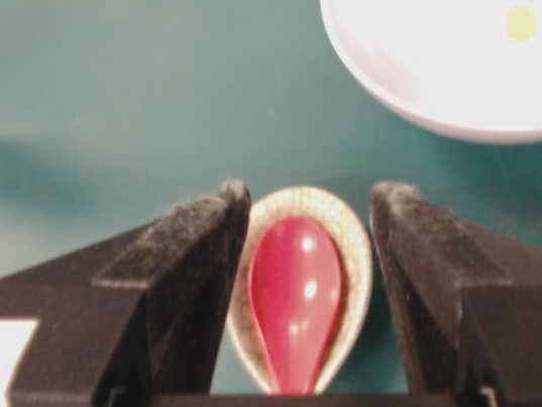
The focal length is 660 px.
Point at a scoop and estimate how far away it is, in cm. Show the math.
Location: (295, 275)
Edges: (251, 305), (338, 305)
Span in the image = 338 - 251 = 87 px
Physical span ≈ 3.7 cm
Depth = focal length × physical span / span in the image = 660 × 3.7 / 87 = 28.1 cm
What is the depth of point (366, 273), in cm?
26.6
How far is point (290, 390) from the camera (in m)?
0.25
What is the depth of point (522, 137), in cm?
24.8
